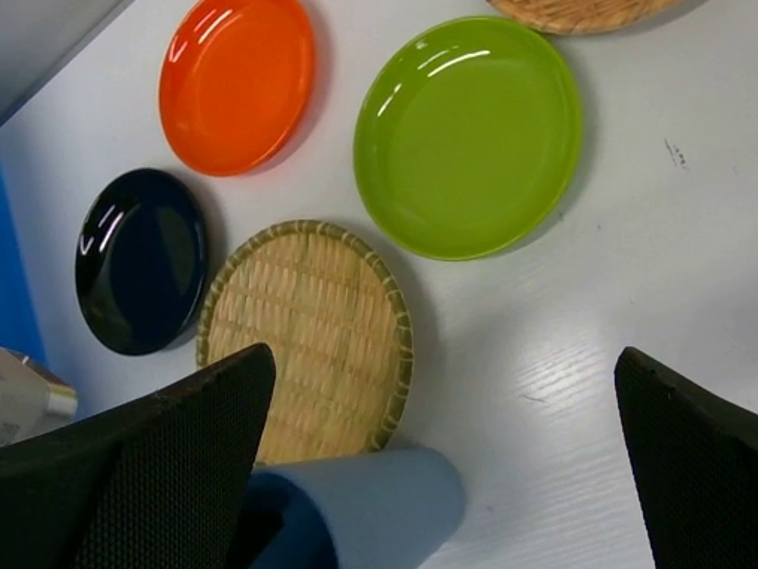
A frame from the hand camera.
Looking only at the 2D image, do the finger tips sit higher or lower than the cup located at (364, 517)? higher
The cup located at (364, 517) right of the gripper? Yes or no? no
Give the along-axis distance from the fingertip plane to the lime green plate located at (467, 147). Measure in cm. 21.9 centimetres
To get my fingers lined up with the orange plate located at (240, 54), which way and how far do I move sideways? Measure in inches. 6.6 inches to the left
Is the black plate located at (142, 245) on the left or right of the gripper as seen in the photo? left
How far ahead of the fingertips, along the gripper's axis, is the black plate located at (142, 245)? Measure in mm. 245 millimetres
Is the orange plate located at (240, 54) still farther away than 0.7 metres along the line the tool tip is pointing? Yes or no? no
